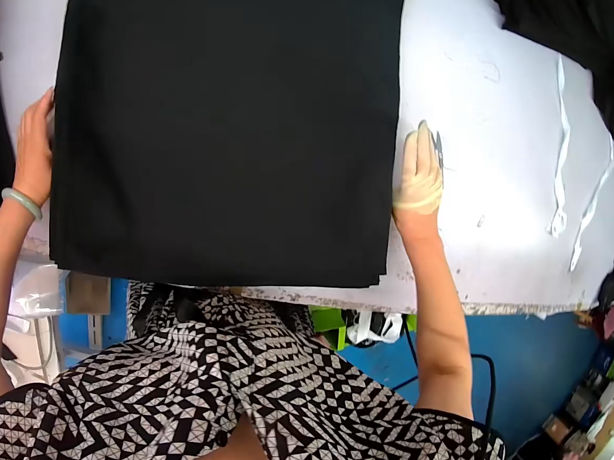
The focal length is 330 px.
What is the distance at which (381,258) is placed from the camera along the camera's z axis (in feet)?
1.596

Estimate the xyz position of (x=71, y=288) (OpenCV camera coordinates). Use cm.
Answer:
(-99.1, 27.4, 111.1)

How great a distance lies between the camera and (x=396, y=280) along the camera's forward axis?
591 mm

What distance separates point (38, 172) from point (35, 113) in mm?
79

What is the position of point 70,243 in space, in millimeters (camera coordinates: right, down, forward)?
(-322, 24, 360)

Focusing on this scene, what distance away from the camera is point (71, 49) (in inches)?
11.44

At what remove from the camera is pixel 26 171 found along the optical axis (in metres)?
0.295

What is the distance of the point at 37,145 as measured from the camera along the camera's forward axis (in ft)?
0.952

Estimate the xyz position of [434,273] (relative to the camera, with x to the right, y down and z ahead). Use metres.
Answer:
(0.179, 0.062, 0.428)

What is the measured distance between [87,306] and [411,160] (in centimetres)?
144.5

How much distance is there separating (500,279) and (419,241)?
0.415 meters

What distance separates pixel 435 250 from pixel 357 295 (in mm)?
181

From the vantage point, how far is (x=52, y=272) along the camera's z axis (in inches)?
19.03

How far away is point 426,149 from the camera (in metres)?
0.430

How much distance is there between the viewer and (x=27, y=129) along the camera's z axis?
0.285 m

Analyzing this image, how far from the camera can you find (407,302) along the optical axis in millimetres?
616
